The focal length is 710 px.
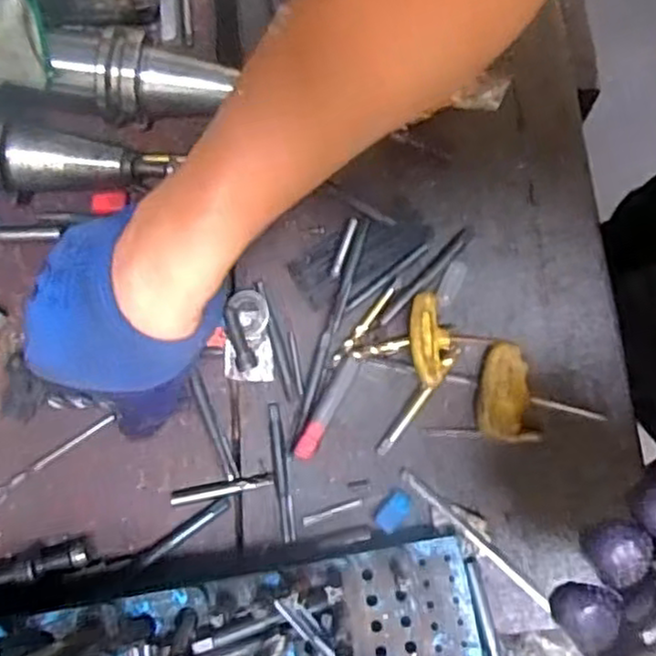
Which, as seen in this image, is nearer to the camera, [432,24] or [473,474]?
[432,24]

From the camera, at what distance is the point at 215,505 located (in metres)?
0.42

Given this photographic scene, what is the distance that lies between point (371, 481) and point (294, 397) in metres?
0.07

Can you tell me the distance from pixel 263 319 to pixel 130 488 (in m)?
0.13

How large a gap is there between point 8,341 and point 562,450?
34.9cm

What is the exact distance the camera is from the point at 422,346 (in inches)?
16.66

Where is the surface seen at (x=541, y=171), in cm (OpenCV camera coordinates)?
(14.1, -10.3, 46.8)

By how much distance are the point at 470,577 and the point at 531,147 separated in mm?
274

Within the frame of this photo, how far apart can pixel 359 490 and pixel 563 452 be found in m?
0.12

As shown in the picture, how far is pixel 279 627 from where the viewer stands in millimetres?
363

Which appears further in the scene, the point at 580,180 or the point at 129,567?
the point at 580,180

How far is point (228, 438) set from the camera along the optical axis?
1.433 feet

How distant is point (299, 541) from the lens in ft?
1.37

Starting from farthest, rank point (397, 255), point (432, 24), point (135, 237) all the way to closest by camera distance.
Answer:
point (397, 255) > point (135, 237) > point (432, 24)

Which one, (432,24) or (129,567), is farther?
(129,567)

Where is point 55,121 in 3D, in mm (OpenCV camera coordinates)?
(-182, -138, 472)

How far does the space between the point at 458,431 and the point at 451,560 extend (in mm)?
77

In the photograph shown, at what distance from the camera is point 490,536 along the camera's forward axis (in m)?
0.42

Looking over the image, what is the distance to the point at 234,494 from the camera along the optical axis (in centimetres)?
42.3

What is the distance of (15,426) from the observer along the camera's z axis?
438 millimetres

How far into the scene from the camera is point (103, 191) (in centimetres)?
46.5

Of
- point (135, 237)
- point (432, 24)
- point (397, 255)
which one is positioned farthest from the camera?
point (397, 255)

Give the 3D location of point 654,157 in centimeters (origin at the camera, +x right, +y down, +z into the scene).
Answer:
(67.7, -35.4, 146.5)
